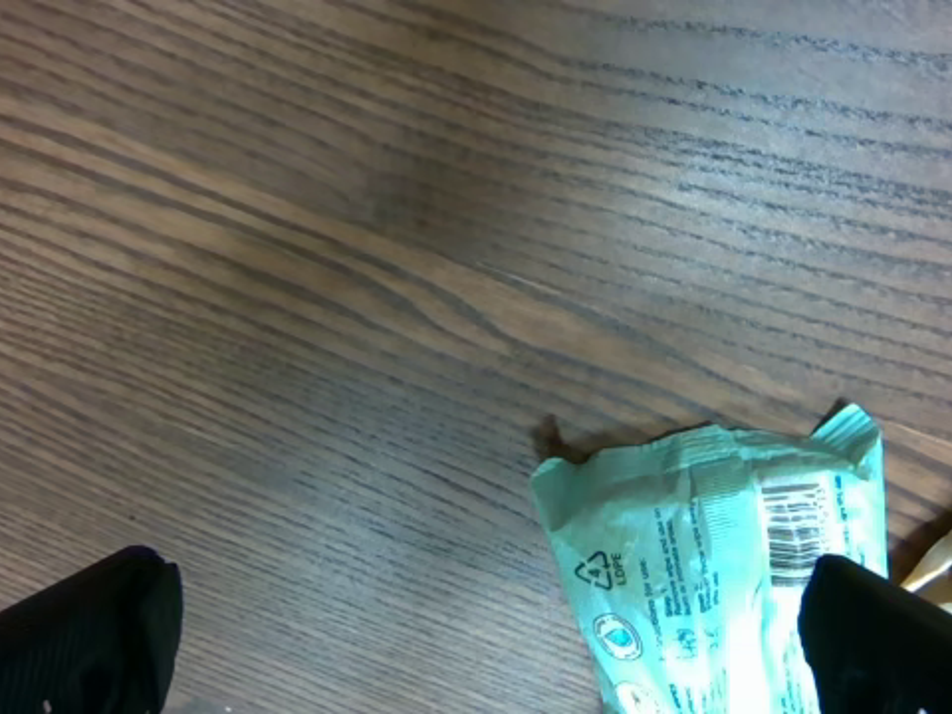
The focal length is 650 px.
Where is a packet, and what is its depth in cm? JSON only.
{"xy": [695, 522], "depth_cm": 15.1}
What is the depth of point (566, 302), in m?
0.16
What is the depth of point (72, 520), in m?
0.19
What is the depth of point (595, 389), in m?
0.17
